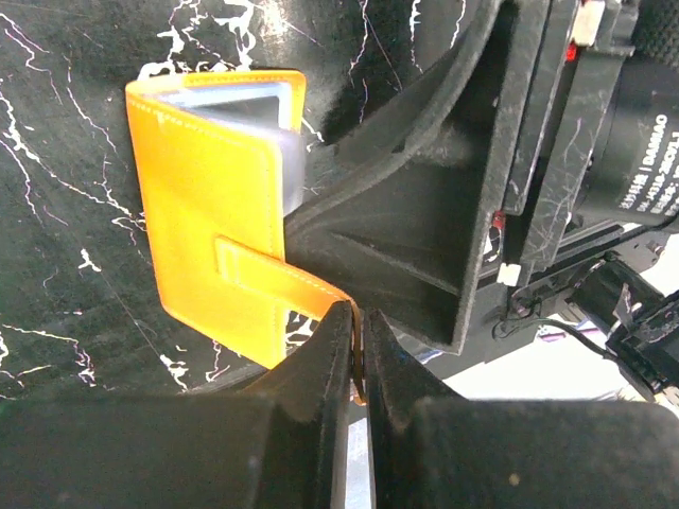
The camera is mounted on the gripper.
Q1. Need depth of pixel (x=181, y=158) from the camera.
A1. 6.4 inches

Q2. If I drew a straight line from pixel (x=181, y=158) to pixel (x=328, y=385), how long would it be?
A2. 4.4 inches

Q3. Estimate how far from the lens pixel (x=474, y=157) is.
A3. 4.4 inches

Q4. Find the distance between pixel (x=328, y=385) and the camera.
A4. 3.2 inches

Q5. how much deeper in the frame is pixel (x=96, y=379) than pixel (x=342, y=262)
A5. 5.4 inches

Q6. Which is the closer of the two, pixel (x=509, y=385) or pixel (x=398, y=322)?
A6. Pixel (x=398, y=322)

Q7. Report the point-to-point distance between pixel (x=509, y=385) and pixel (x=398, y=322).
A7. 18.2 inches

